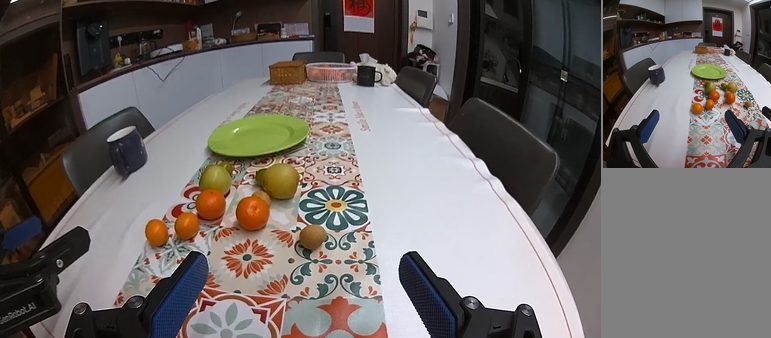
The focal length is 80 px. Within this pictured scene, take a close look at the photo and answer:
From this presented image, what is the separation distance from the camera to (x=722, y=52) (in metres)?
1.049

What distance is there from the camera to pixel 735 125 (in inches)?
2.73

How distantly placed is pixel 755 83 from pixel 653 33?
2.374 m

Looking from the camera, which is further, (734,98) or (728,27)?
(728,27)

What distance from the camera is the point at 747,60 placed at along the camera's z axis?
711 mm

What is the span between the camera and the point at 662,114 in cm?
24.4

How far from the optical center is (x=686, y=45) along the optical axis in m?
1.952

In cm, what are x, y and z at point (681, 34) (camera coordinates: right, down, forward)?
(-17.2, -147.0, 202.0)

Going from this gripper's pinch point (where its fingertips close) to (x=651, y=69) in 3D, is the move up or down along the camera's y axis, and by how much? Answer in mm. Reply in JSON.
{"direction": "up", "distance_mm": 118}

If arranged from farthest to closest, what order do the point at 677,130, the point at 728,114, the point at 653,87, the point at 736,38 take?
the point at 736,38
the point at 653,87
the point at 677,130
the point at 728,114

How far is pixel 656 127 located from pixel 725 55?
3.583ft

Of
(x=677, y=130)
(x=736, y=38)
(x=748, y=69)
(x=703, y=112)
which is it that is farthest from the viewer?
(x=736, y=38)

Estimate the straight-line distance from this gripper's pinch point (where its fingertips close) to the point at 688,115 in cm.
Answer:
12.4

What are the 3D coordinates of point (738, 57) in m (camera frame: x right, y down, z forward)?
(0.719, -0.383, 0.899)

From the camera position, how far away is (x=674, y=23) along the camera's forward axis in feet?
5.616

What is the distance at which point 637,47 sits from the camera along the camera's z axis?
2.786 ft

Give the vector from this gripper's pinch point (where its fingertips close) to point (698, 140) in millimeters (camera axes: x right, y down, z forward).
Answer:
(19, 102, 36)

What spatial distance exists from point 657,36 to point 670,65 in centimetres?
198.2

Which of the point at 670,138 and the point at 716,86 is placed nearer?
the point at 670,138

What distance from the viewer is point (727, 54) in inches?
36.63

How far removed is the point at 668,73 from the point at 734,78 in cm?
41.9

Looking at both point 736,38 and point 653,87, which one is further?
point 736,38

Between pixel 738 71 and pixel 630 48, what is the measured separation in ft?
3.825

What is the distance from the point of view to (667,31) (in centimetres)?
200.8

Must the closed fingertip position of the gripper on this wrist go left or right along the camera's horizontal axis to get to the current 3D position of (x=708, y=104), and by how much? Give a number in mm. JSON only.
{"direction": "right", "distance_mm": 60}

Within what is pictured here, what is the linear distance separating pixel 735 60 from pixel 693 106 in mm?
827

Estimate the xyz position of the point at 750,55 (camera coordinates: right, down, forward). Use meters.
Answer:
(0.746, -0.359, 0.673)
